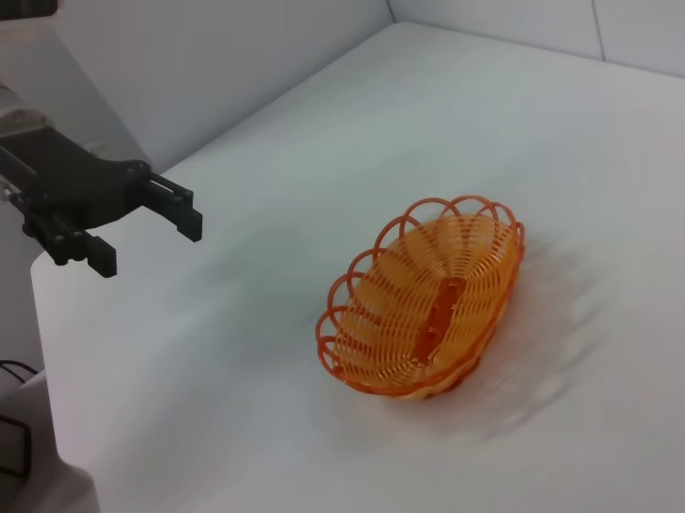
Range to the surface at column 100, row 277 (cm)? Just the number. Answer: 73.3
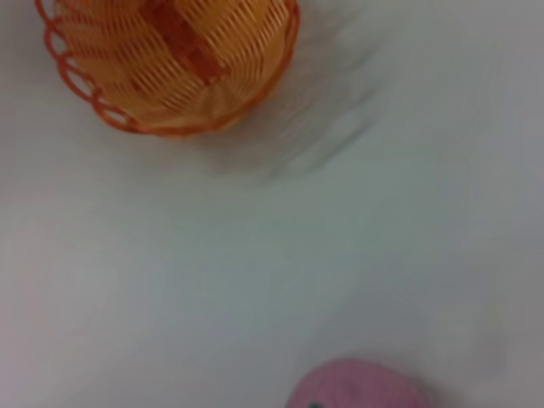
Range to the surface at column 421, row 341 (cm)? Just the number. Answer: 22.6
